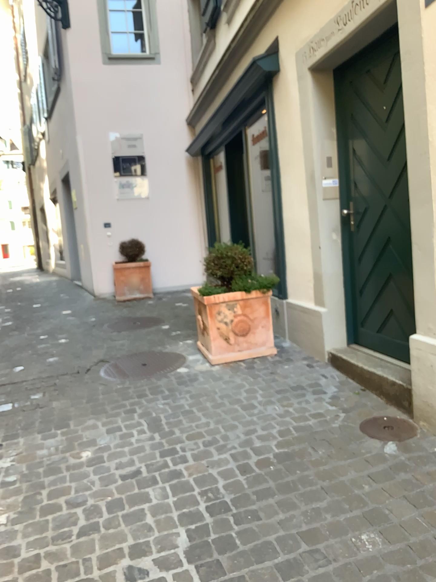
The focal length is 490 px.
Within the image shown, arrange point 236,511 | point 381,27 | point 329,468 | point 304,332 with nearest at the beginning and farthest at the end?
point 236,511 < point 329,468 < point 381,27 < point 304,332

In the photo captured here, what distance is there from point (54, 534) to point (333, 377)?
6.80ft

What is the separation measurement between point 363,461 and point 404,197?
1.49 meters

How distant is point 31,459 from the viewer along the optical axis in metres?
2.62

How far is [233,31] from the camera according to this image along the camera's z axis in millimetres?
4668

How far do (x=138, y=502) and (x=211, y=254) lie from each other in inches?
89.5

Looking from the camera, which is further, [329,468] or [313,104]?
[313,104]

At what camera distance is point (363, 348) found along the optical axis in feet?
11.8

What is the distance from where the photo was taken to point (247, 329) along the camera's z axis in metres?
3.93

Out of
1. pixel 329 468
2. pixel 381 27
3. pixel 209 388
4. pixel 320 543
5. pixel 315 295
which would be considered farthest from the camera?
pixel 315 295

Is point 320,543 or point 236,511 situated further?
point 236,511

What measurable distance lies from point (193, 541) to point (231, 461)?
1.83 feet

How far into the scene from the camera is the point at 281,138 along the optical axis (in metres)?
4.03

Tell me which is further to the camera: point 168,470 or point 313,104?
point 313,104

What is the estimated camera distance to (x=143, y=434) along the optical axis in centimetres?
280

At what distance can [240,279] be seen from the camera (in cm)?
393

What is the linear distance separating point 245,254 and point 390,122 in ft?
5.09

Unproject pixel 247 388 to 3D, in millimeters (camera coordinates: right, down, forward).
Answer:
(196, 679, 3346)

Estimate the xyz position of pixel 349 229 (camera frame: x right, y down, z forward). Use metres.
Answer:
(0.99, -0.45, 3.72)

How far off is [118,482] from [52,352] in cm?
249

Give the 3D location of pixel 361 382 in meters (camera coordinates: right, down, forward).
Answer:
(0.93, 0.60, 3.20)

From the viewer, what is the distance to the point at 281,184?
4.20 meters

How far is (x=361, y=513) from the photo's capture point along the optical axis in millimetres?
1981
